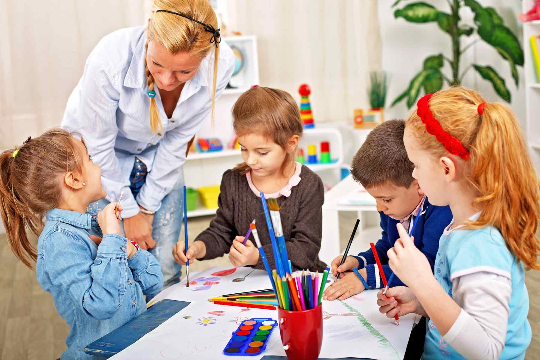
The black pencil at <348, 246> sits 1.83 meters from the camera.
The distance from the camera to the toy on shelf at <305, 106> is 4.40 meters.
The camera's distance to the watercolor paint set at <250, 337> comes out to 1.59 meters.
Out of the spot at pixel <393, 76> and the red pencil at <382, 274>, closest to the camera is the red pencil at <382, 274>.
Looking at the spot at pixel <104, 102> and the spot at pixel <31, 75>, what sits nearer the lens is the spot at pixel <104, 102>.
